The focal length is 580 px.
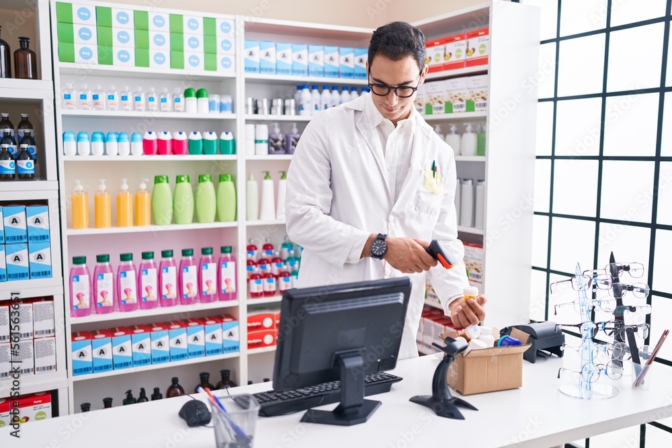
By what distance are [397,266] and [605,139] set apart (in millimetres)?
1668

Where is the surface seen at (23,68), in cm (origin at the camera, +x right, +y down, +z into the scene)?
(-157, -78, 292)

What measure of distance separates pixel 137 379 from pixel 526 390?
265cm

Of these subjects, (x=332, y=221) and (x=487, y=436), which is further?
(x=332, y=221)

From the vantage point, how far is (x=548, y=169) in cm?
328

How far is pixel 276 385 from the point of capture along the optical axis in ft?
4.97

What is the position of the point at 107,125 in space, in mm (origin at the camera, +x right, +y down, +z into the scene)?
(-1348, -582, 3416)

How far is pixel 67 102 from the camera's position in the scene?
120 inches

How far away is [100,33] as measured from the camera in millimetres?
3082

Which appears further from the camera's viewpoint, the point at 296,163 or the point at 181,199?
the point at 181,199

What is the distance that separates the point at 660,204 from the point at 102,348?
2.96 m

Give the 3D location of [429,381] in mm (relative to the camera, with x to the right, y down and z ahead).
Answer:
(301, 504, 1858)

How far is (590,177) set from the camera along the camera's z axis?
3.02m

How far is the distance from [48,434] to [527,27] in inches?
115

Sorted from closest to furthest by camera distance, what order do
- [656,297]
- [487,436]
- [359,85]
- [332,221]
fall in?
[487,436]
[332,221]
[656,297]
[359,85]

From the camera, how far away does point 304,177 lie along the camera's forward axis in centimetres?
209

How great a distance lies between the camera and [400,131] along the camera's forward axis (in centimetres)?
220

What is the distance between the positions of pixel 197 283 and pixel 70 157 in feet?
3.30

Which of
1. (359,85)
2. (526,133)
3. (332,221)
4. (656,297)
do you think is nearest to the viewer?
(332,221)

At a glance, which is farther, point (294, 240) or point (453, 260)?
point (294, 240)

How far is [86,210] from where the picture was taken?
318cm

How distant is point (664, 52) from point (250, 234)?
256 centimetres

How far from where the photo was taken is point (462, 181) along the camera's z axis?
11.3 ft
